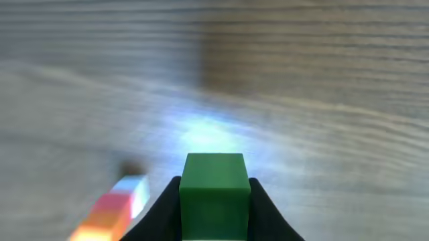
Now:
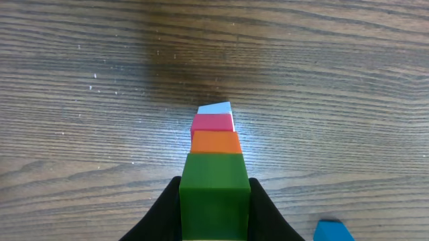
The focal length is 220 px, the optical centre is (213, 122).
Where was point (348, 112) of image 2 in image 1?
hidden
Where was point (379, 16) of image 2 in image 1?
[255, 129]
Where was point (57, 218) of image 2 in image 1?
out of view
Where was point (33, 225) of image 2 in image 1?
out of view
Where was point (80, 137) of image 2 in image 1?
[25, 195]
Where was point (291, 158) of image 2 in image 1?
hidden
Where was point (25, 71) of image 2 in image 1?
out of view
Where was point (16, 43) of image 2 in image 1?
out of view
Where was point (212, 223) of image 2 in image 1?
moved
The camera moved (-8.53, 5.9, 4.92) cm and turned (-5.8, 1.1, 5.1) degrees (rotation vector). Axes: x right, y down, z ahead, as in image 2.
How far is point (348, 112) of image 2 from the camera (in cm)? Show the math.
In image 1: hidden, so can't triangulate
Depth ~ 18.1 cm
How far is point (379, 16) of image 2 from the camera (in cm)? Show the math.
In image 1: (255, 129)
Lens distortion: small
Without the rotation = (255, 129) rotated by (5.8, -1.1, -5.1) degrees = (250, 103)
Disparity in x = 250 - 379 = -129 px
Pixels from centre = 250 - 213 = 37 px
Depth = (focal length * move right - pixels from centre * move ahead) / disparity = (220 * (-8.53) - 37 * 4.92) / (-129) = (-1876.6 - 182.04) / (-129) = -2058.64 / (-129) = 16.0 cm
